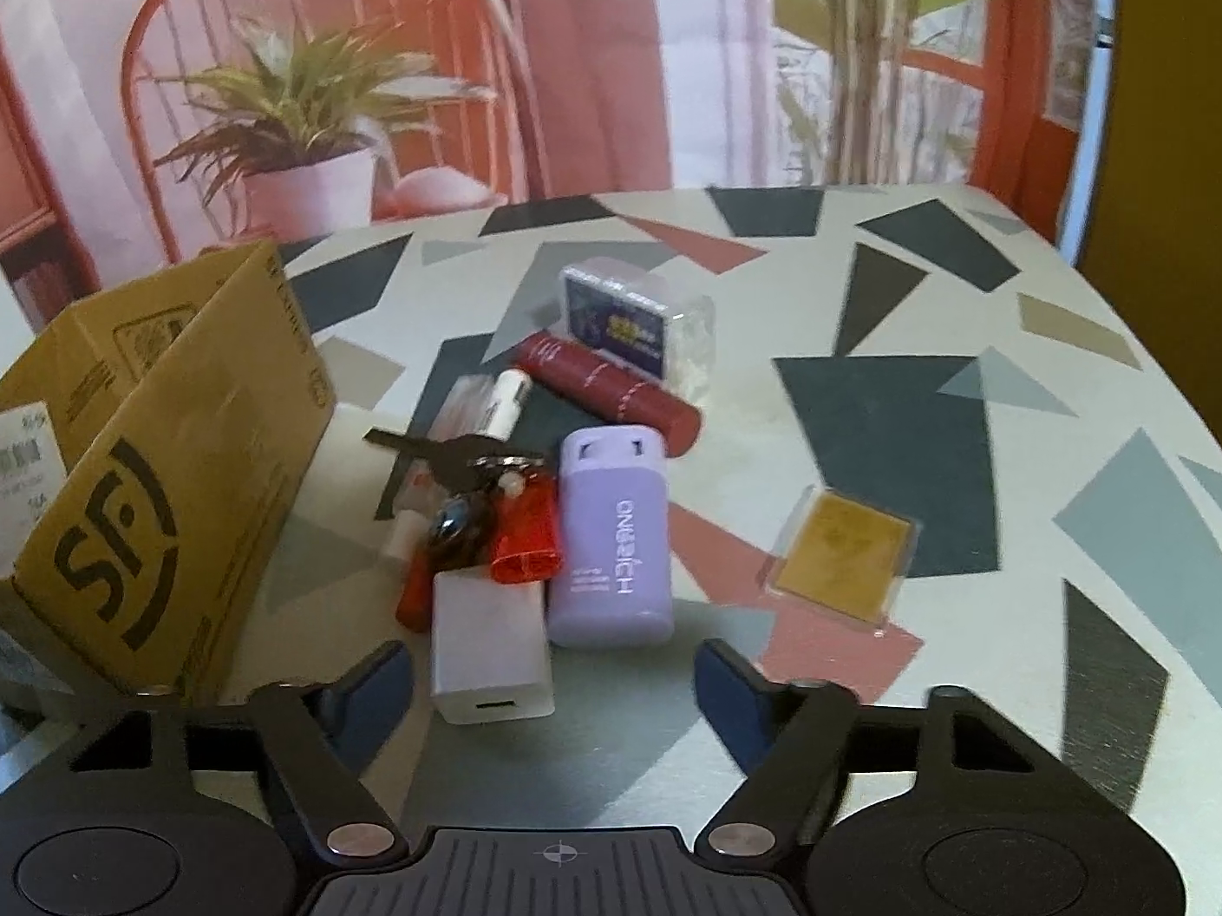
For the white charger at column 488, row 669, the width is 3.6 centimeters.
Between the blue label at column 609, row 323 and the box at column 122, row 484, the one lying at greater depth is the blue label.
The scene depth at the white charger at column 488, row 669 is 19.3 centimeters.
The blue label at column 609, row 323 and the white charger at column 488, row 669 are 17.3 centimeters apart.
Lengthwise, the white charger at column 488, row 669 comes in at around 5.0 centimeters.
